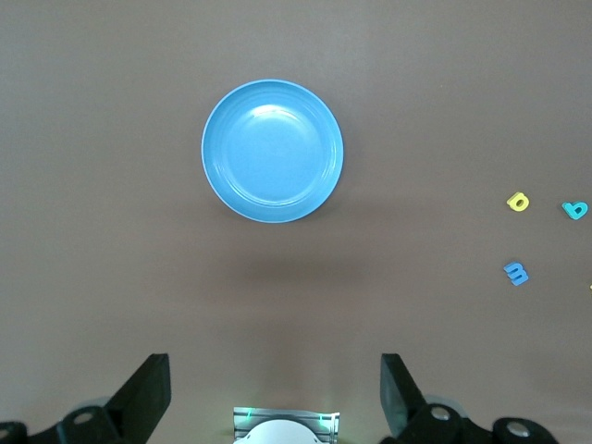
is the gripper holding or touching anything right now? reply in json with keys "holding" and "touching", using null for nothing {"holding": null, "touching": null}
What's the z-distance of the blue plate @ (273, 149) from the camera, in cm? approx. 51.3 centimeters
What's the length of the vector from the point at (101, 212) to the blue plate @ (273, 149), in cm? approx. 28.7 centimeters
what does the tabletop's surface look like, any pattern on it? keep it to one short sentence it's a plain grey-brown surface with no bold pattern, just some soft shadows.
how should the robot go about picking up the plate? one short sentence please grip it gently by the rim and keep it level as you lift.
